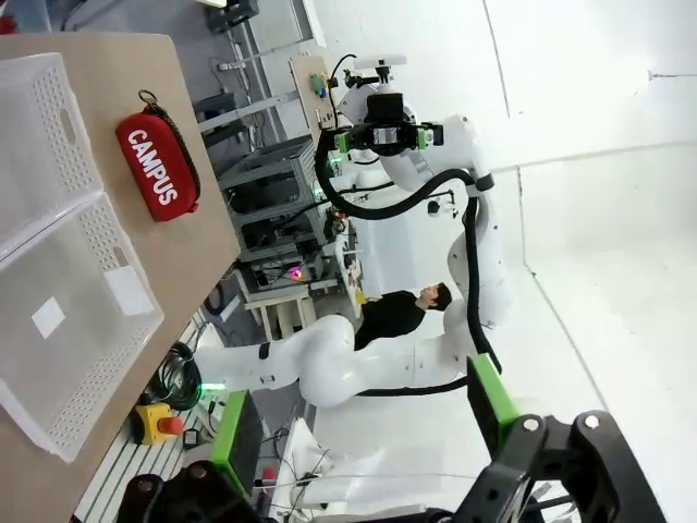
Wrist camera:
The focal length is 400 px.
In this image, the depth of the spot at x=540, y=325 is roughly 10.4ft.
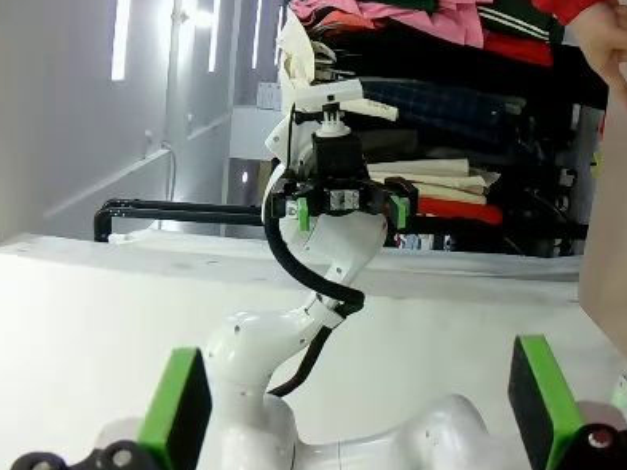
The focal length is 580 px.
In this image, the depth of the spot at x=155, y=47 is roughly 10.3ft.
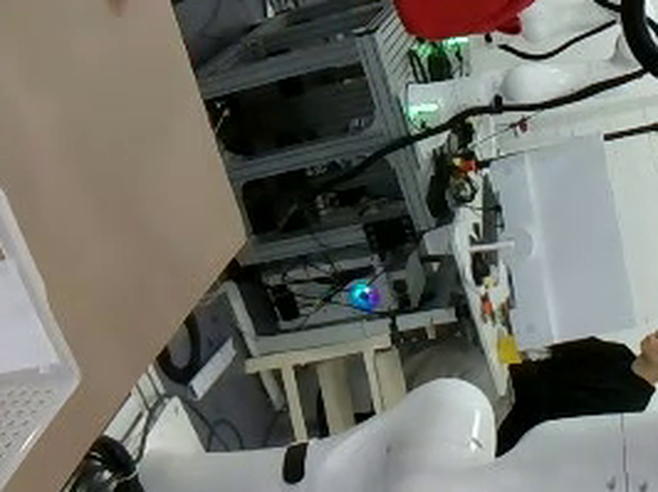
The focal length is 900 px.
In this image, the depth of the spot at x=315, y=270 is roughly 9.8ft.
